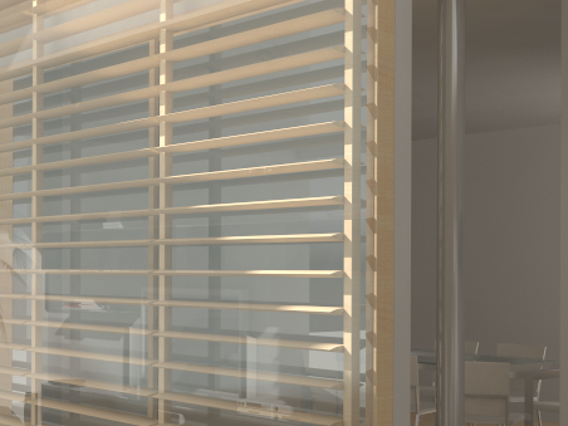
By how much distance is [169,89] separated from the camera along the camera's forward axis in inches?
155

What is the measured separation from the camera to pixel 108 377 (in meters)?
3.73

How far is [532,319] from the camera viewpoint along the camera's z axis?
10.2m

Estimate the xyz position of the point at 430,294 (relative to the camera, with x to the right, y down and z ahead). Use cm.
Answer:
(148, 83, 1120)

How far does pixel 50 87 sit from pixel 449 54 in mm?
1893

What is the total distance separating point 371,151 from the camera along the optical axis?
14.9 ft

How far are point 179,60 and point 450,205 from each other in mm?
1445

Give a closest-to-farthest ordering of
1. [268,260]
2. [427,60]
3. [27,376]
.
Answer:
[27,376], [268,260], [427,60]

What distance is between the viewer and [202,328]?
3.98 meters

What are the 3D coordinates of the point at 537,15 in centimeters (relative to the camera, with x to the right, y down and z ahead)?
(132, -103, 583)

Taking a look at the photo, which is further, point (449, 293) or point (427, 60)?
point (427, 60)

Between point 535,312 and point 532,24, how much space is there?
466 cm

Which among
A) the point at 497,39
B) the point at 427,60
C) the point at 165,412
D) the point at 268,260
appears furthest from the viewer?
the point at 427,60

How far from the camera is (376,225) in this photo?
455 centimetres

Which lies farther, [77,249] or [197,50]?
[197,50]

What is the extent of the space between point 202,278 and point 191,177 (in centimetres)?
36

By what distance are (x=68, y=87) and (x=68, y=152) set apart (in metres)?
0.21

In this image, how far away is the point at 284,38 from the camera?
4.27 metres

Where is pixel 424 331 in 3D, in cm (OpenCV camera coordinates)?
(142, 120, 1124)

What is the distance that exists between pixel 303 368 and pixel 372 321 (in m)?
0.41

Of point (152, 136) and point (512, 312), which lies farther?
point (512, 312)

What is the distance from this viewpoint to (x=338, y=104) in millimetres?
4435

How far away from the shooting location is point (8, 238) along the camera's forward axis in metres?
3.52
